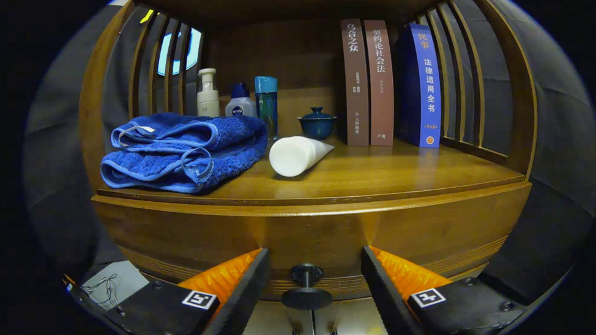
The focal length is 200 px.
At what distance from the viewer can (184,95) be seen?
35.3 cm

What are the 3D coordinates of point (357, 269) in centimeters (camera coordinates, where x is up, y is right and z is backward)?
(-9.1, 4.4, -13.2)

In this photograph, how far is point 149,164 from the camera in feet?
0.486

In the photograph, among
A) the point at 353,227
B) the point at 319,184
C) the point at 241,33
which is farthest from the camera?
the point at 241,33

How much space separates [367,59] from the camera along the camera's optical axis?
0.270 m

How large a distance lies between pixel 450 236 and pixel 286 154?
16.4 centimetres

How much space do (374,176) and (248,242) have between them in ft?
0.401

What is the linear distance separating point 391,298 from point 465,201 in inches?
4.17

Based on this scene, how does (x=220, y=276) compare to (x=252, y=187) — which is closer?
(x=220, y=276)

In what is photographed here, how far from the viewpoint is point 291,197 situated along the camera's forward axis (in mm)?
137

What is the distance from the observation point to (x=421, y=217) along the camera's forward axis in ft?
0.387

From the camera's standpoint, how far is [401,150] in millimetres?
264

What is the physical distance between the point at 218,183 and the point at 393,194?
0.139 metres

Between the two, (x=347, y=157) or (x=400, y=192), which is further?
(x=347, y=157)

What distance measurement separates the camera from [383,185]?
0.487ft

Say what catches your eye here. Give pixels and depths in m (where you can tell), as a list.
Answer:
- lidded blue cup [316,121]: 0.340 m
- small white bottle [240,104]: 0.351 m
- folded blue towel [185,152]
- tall blue bottle [267,99]: 0.323 m
- white tube [298,155]: 0.170 m
- pump bottle [208,93]: 0.325 m

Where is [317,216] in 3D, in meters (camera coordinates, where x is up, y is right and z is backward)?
(-0.035, 0.012, -0.121)

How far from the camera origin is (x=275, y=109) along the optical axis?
338 millimetres
